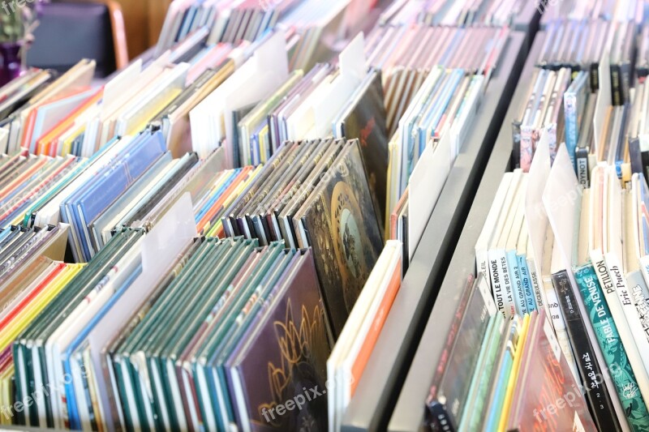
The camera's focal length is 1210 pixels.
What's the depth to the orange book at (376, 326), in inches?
62.1 inches.
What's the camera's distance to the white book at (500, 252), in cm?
173.4 centimeters.
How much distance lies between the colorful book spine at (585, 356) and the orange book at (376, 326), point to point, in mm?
347 millimeters.
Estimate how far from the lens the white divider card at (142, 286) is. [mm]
1577 millimeters.
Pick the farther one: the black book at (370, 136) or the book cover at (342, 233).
The black book.
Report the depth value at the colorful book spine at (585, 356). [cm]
173.2 centimeters.
